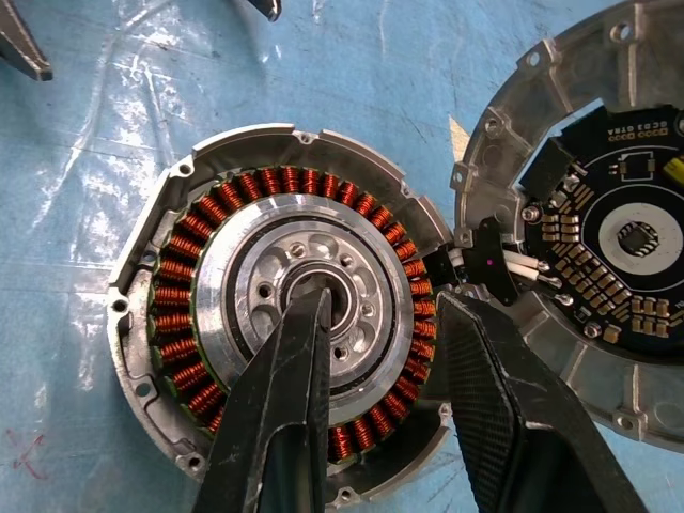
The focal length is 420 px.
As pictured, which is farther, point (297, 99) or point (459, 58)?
point (459, 58)

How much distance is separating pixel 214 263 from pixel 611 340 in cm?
9.5

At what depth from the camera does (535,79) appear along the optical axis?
0.092 m

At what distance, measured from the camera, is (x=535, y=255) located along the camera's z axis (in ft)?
0.354

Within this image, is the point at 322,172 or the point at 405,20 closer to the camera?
the point at 322,172

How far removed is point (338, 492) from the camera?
3.89 inches

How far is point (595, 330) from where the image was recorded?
98 mm

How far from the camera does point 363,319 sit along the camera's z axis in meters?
0.114

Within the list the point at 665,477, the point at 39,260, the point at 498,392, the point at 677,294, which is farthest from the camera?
the point at 665,477

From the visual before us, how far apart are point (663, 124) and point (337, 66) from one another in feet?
0.436

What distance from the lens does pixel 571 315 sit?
4.09 inches

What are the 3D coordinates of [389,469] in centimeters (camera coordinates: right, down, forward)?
(1.4, 5.3, 10.5)

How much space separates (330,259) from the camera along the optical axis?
11.6 cm

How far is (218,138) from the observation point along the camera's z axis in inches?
4.15

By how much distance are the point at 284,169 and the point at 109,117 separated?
0.059 metres

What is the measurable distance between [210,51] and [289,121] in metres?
0.037

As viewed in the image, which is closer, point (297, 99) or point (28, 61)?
point (28, 61)

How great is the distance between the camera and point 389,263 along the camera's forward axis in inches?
4.75

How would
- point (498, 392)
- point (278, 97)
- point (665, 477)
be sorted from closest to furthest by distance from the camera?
point (498, 392) < point (278, 97) < point (665, 477)

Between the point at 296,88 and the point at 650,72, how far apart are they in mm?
121

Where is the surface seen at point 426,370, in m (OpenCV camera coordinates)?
(0.026, 0.032, 0.120)

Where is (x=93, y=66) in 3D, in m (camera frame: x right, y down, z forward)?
(-0.076, -0.060, 0.130)

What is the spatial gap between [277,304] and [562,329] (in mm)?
70
